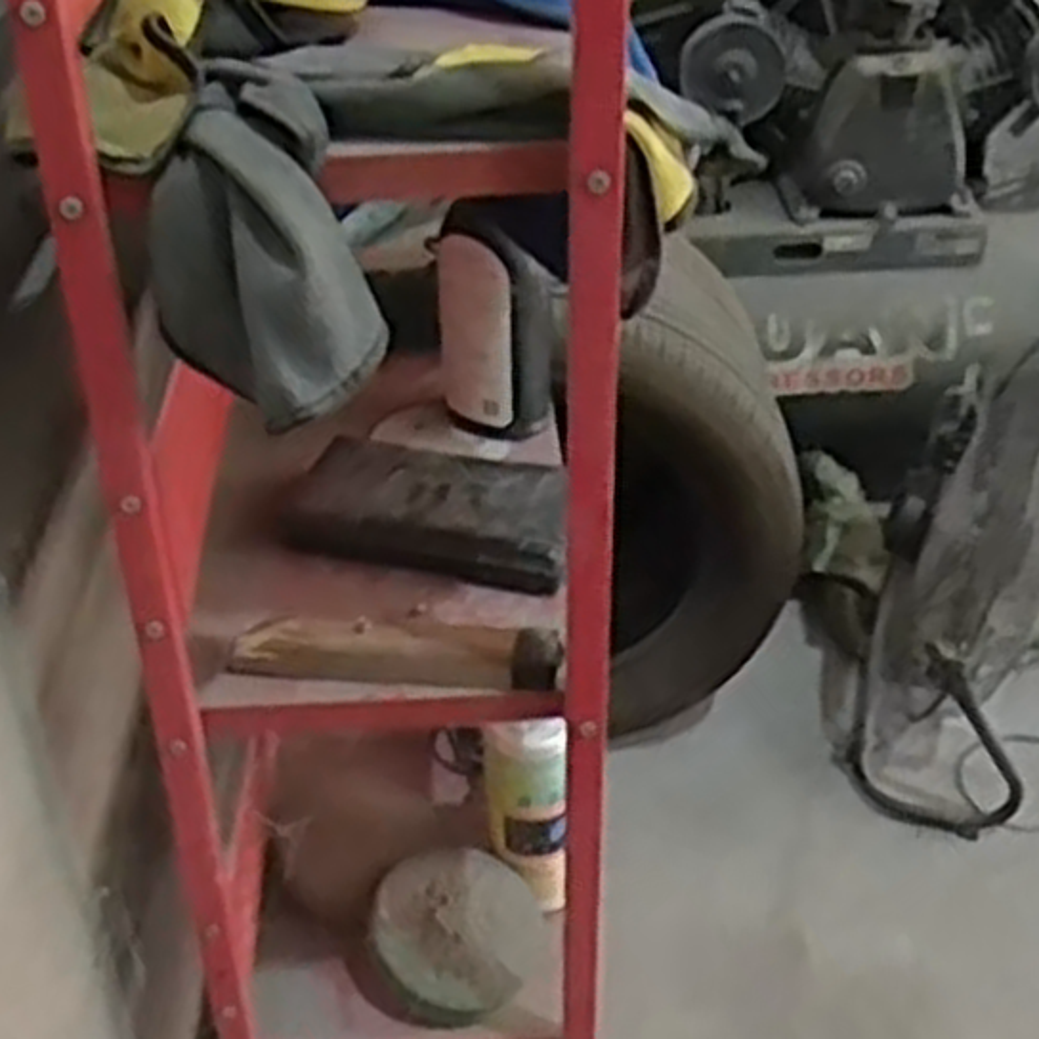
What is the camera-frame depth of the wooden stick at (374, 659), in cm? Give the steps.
Opposite edges: (233, 642), (562, 661)
True size across the view ≈ 22.9 cm
Size in pixels = sqrt((562 - 233)^2 + (661 - 642)^2) = 330 px
Focal length ≈ 1430 px
Distance from the camera = focal length * true size / size in pixels = 1430 * 22.9 / 330 = 99.2 cm
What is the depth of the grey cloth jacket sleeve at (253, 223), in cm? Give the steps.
Opposite edges: (216, 63), (319, 416)
True size across the view ≈ 19.9 cm
Size in pixels = sqrt((319 - 216)^2 + (416 - 63)^2) = 368 px
Distance from the camera = focal length * true size / size in pixels = 1430 * 19.9 / 368 = 77.3 cm
